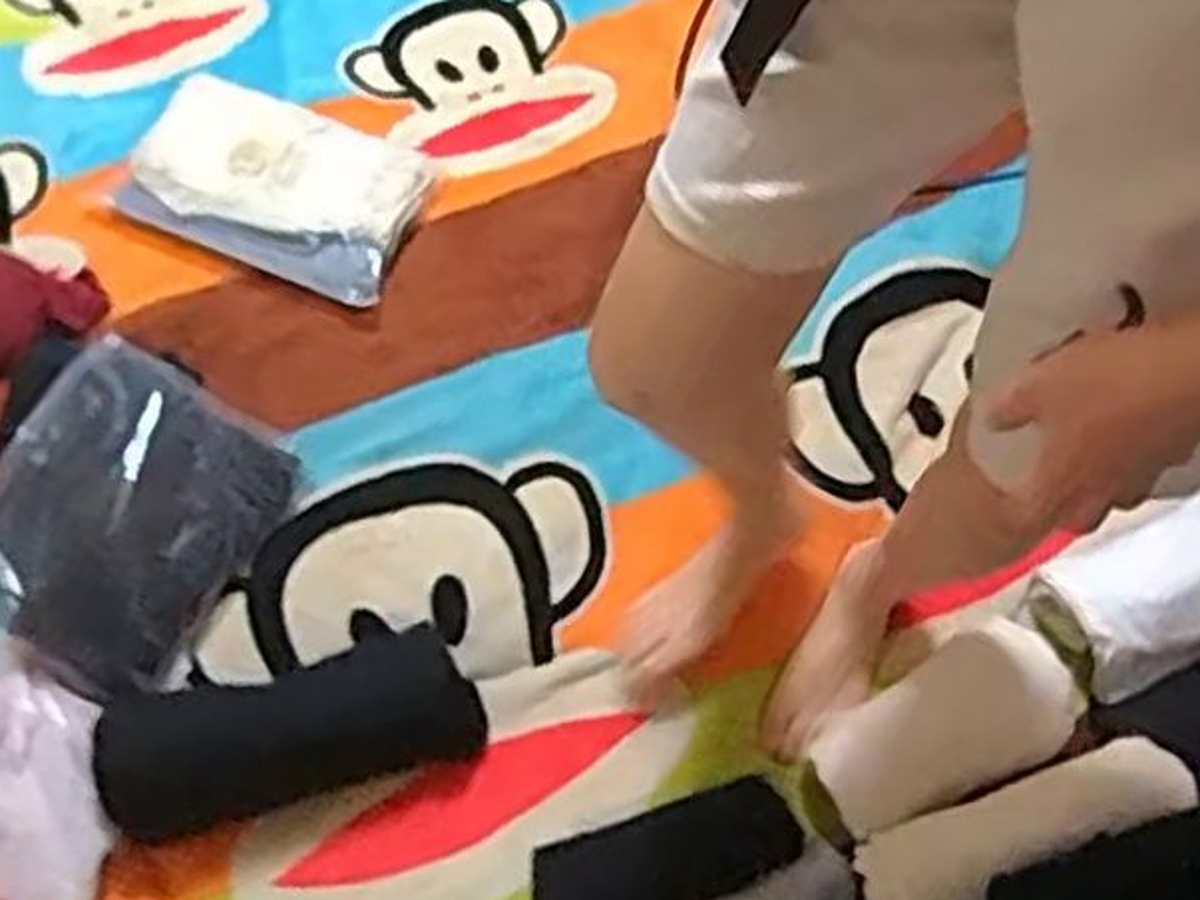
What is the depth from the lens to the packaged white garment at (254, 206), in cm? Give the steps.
Opposite edges: (142, 136), (402, 241)
Physical size parallel to the image plane ~ 29.9 cm
Apparent size = sqrt((402 - 142)**2 + (241 - 136)**2) = 280 px
Focal length ~ 1310 px
Distance from the camera = focal length * physical size / apparent size = 1310 * 29.9 / 280 = 139.9 cm
